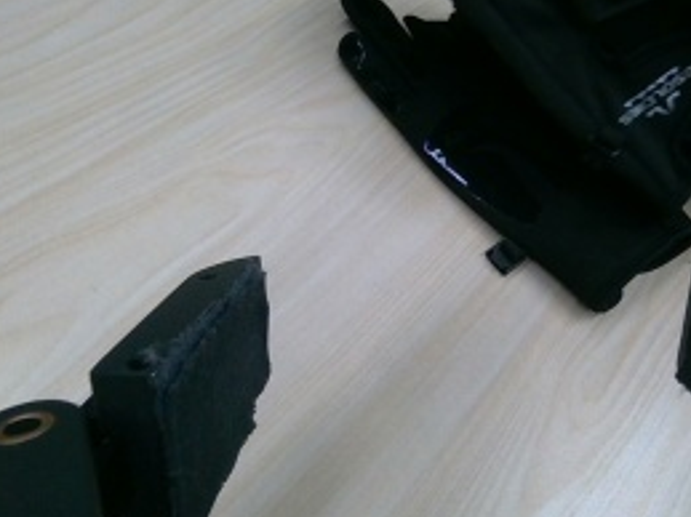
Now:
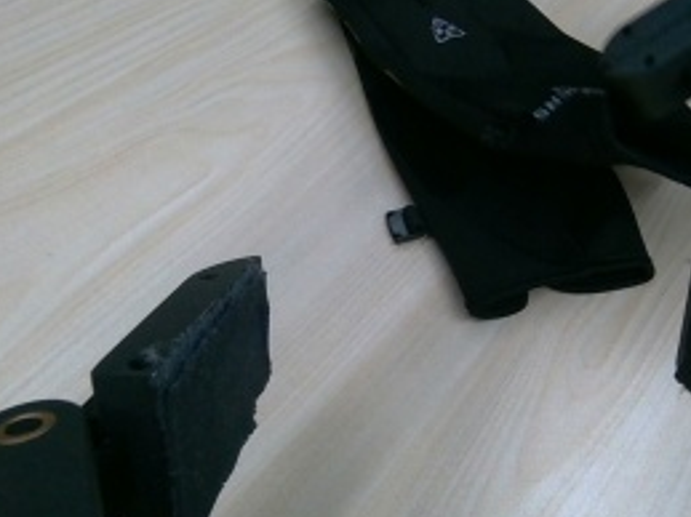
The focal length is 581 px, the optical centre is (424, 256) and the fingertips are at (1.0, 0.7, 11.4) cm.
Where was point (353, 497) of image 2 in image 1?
out of view
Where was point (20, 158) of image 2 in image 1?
[68, 198]
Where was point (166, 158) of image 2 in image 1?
[201, 199]
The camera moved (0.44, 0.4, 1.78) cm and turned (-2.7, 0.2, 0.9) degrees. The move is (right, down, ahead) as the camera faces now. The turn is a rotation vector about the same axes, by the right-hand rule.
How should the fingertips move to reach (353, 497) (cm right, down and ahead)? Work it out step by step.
In image 1: out of view, so can't triangulate
Estimated depth ≈ 17.8 cm
Right of the camera = (x - centre x) × depth / focal length = (353 - 424) × 17.8 / 581 = -2.2 cm
Down from the camera = (y - centre y) × depth / focal length = (497 - 256) × 17.8 / 581 = 7.4 cm
Offset = (right, down, depth) - fingertips = (-2.2, 7.4, 17.8) - (1.0, 0.7, 11.4) = (-3.2, 6.7, 6.4) cm
Would the fingertips close on that exact spot? no
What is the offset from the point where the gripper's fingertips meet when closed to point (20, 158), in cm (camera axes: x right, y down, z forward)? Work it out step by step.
In image 1: (68, 198)
Lens distortion: small
Corrected for the turn = (68, 198) rotated by (2.7, -0.2, -0.9) degrees = (62, 176)
Disparity in x = 62 - 20 = 42 px
Pixels from centre = 62 - 424 = -362 px
Depth = (focal length × move right - pixels from centre × move ahead) / disparity = (581 × 0.44 - (-362) × 1.78) / 42 = (255.64 - (-644.36)) / 42 = 900 / 42 = 21.4 cm
Right of the camera ≈ -15.1 cm
Down from the camera ≈ -3.6 cm
Offset = (right, down, depth) - fingertips = (-15.1, -3.6, 21.4) - (1.0, 0.7, 11.4) = (-16.1, -4.3, 10.0) cm
Would the fingertips close on that exact spot? no
